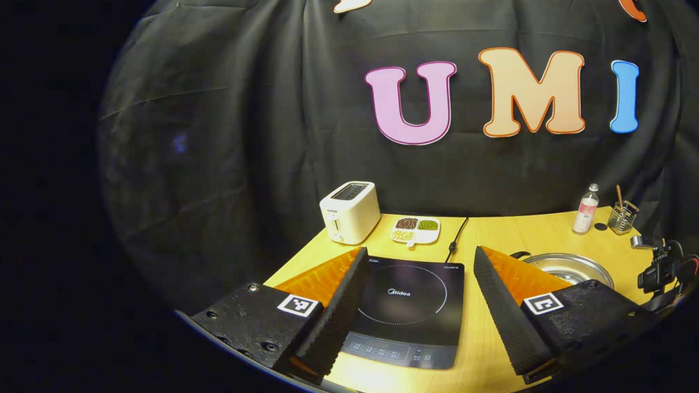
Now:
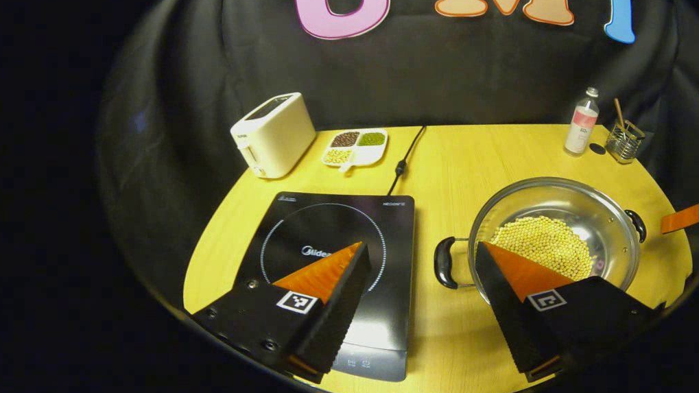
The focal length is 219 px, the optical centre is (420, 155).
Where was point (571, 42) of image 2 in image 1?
[582, 144]
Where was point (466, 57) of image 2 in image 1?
[503, 167]
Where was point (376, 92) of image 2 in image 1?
[434, 189]
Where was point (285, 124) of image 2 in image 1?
[364, 207]
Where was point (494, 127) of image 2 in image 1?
[520, 217]
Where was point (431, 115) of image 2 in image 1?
[473, 209]
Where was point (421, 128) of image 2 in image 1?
[465, 219]
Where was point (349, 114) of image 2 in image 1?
[409, 203]
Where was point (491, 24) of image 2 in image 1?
[522, 139]
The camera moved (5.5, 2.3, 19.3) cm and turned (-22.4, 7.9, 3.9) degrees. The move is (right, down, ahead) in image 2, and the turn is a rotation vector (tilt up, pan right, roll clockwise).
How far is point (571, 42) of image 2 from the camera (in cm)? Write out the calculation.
Match in image 1: (582, 144)
Lens distortion: too large to triangulate
Depth by eye ~ 37.8 cm
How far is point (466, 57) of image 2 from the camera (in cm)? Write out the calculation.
Match in image 1: (503, 167)
Lens distortion: too large to triangulate
Depth by eye ~ 44.9 cm
